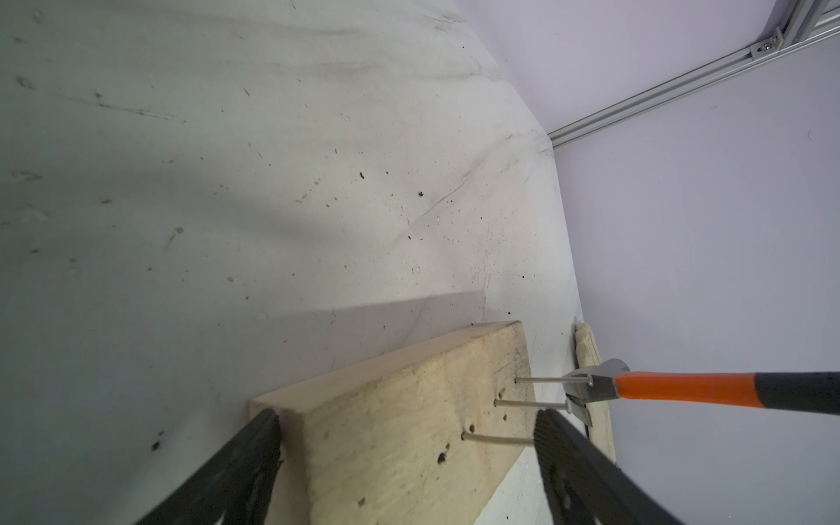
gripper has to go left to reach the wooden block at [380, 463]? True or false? True.
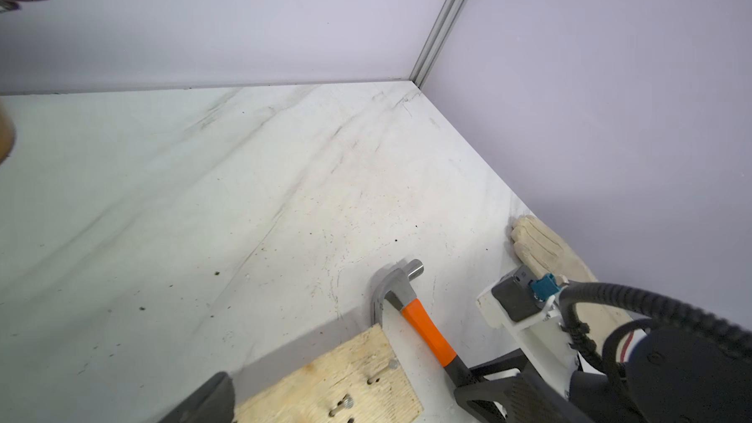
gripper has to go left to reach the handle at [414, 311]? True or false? False.
